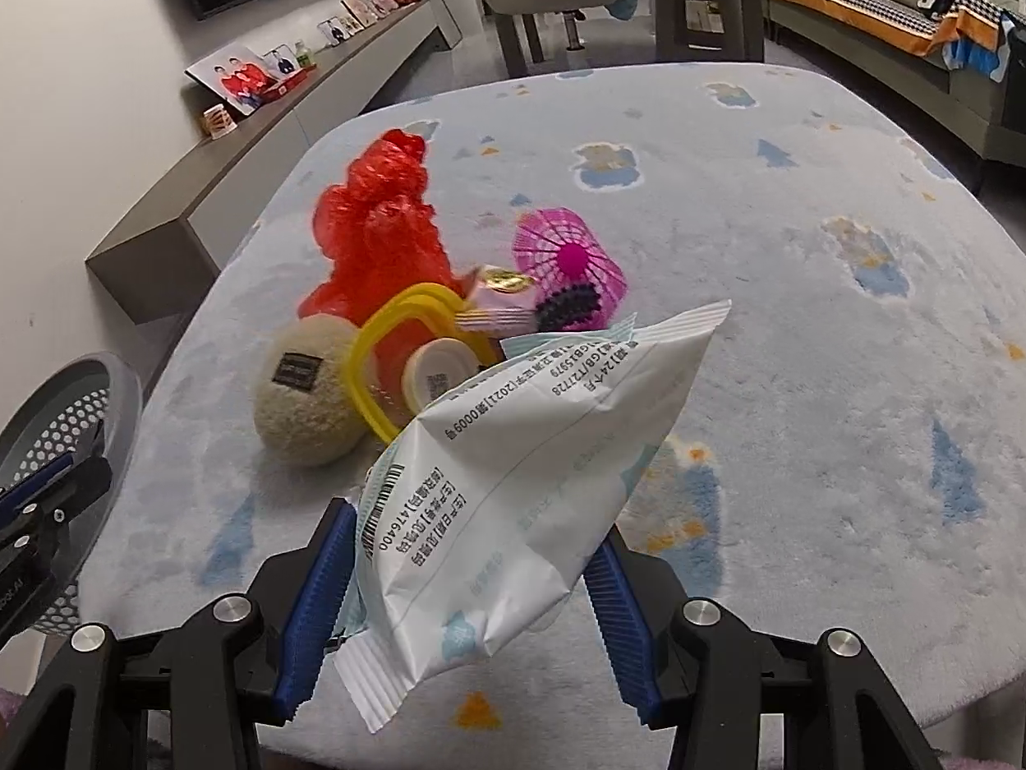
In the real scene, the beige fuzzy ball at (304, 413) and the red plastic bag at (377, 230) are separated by 3.7 inches, point to point.
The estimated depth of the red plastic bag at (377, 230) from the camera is 9.2 inches.
